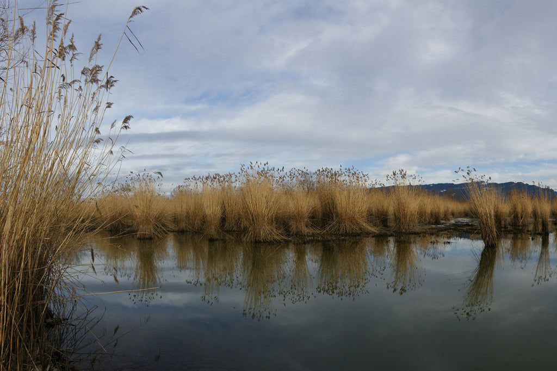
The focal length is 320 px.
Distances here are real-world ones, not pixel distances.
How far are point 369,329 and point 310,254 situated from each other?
10.1ft

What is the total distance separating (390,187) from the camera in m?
9.50

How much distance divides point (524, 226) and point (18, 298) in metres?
12.7

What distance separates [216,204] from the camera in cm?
825

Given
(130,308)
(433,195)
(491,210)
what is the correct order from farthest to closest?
(433,195)
(491,210)
(130,308)

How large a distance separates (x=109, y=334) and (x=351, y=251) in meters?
4.42

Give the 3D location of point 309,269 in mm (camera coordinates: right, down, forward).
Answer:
(456, 1238, 4781)

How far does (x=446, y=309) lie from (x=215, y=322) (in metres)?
2.28

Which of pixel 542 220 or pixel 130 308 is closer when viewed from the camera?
pixel 130 308

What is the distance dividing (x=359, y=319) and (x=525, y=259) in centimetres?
441

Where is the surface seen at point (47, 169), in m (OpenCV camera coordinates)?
(-1.52, -0.11, 2.12)

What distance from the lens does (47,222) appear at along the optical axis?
217 cm

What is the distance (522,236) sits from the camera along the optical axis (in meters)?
8.12

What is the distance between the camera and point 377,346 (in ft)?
8.05

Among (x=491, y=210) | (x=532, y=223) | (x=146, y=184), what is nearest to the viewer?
(x=491, y=210)

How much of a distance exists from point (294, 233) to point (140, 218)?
399cm

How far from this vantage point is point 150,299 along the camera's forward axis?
139 inches

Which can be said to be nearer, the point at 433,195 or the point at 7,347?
the point at 7,347

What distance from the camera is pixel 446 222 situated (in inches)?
472

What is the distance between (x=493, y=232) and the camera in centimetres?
687

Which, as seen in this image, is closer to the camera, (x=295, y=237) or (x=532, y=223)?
(x=295, y=237)

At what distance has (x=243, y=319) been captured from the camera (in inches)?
117

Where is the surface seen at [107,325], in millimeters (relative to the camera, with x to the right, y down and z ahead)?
(-1493, 1218, 2814)
